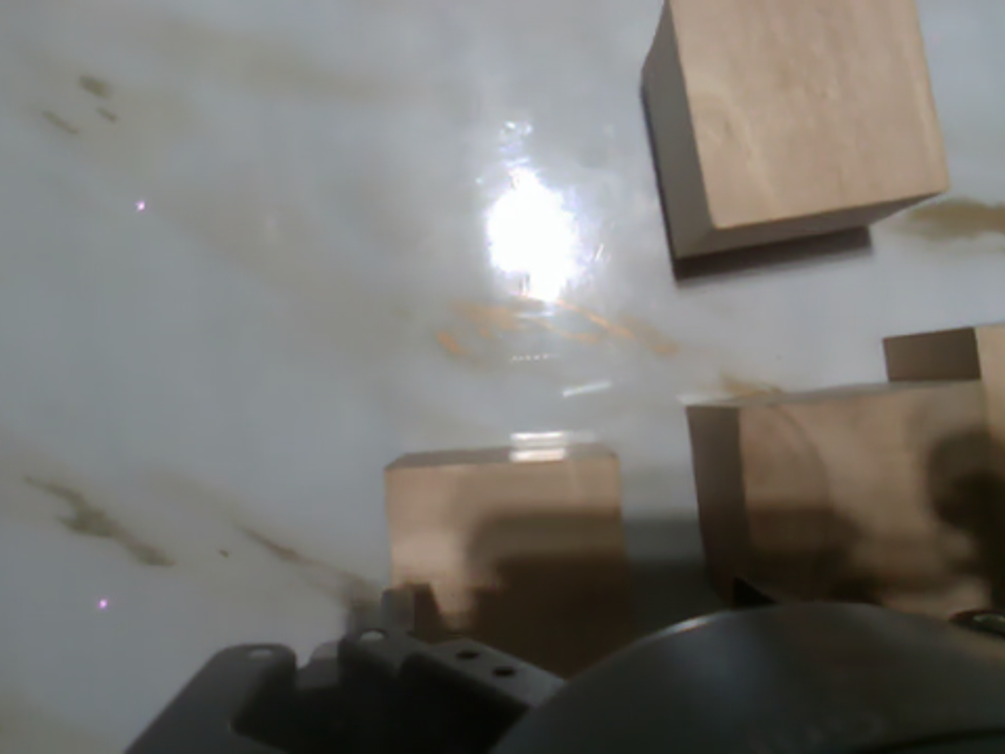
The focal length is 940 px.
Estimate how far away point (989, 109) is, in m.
0.282
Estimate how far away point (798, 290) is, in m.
0.288
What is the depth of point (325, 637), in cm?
30.5
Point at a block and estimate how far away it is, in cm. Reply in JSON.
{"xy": [798, 145], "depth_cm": 23.1}
